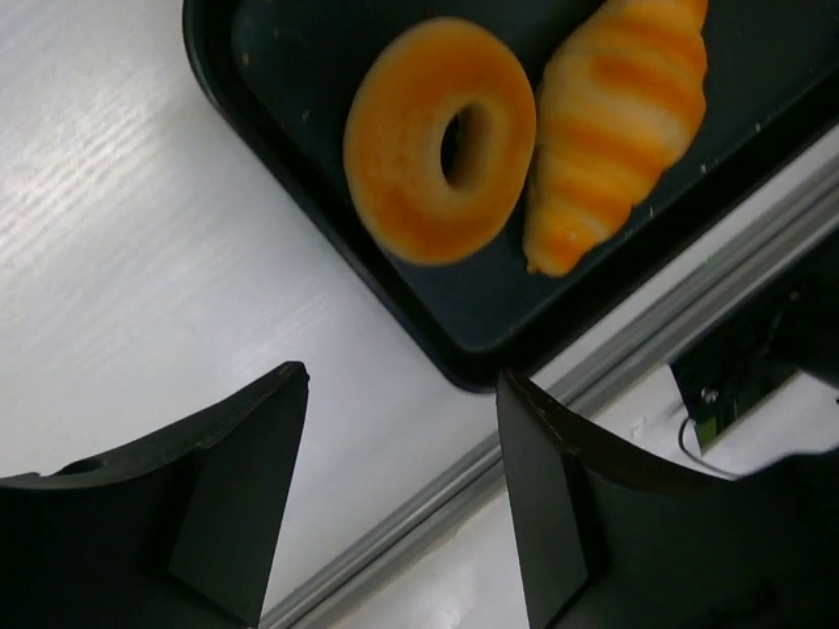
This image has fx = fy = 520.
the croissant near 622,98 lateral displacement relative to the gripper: 9 cm to the right
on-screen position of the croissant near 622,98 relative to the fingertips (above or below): above
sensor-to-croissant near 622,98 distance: 22 cm
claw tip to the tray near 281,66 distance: 14 cm
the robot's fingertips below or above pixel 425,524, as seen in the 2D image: above
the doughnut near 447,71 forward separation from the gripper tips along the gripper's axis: 11 cm
